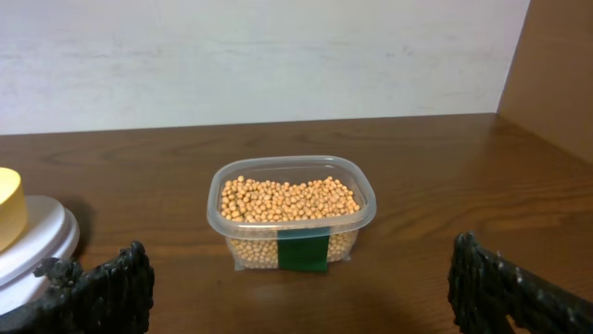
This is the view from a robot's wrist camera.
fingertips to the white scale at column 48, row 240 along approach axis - 15.5 centimeters
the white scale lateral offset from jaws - Left by 23.5 centimeters
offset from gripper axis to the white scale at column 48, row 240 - Left by 23.5 centimeters / down by 11.2 centimeters
